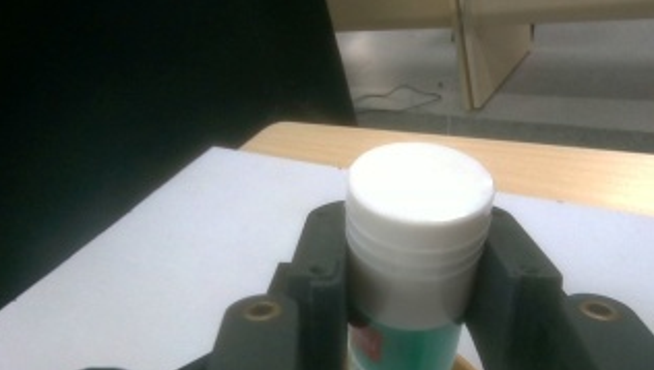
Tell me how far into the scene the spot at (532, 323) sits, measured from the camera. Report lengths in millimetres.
Depth: 71 millimeters.
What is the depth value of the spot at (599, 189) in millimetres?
Roughly 326 millimeters from the viewpoint.
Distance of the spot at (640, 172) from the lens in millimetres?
Depth: 326 millimeters.
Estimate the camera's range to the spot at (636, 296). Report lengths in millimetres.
The spot at (636, 296) sits about 227 millimeters away.
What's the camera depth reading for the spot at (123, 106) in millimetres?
971 millimeters from the camera.
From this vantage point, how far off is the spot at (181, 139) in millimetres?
About 1056 millimeters from the camera.
